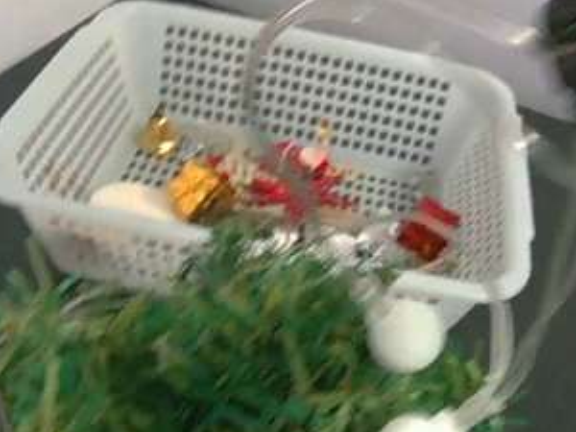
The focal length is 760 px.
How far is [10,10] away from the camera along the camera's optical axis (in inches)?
27.43

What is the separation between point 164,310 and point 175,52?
1.613ft

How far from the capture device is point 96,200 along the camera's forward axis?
1.842 ft

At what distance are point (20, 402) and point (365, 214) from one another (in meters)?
0.473

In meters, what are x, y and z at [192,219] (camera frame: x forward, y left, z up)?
(0.557, 0.069, -0.002)

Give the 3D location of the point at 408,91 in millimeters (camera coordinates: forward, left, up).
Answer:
(635, -103, 107)

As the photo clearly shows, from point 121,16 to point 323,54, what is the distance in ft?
0.562

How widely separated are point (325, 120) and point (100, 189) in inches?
7.95

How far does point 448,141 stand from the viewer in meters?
0.644

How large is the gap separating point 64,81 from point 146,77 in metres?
0.115

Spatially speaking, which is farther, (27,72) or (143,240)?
(27,72)

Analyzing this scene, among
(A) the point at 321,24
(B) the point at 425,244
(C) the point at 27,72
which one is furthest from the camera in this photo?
(A) the point at 321,24

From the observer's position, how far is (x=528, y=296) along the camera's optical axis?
0.583 m

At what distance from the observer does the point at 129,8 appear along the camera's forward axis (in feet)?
2.060

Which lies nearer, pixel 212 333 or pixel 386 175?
pixel 212 333

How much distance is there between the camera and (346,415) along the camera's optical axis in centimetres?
16.6

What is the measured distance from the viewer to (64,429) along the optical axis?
16.1 centimetres

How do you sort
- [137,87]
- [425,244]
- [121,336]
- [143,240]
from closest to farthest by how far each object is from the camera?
[121,336] < [143,240] < [425,244] < [137,87]

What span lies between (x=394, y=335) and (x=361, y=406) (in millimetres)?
19

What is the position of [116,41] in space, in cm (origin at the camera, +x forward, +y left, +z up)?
(62.4, 14.2, 14.5)

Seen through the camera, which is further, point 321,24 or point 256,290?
point 321,24

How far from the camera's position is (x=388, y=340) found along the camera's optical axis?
158mm

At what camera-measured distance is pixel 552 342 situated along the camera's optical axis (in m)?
0.552
